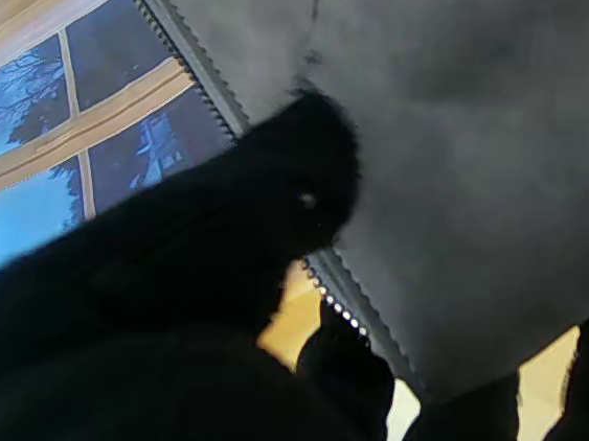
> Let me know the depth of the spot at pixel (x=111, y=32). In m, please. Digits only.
0.892
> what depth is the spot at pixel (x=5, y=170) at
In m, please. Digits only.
0.825
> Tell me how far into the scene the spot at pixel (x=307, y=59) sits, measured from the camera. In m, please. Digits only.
0.126
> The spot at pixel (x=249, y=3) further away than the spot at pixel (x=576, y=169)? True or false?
true
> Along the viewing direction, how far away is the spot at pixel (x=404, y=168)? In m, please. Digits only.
0.114
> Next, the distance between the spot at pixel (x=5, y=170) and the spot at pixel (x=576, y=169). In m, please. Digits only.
0.835
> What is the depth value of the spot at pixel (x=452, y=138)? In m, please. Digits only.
0.112
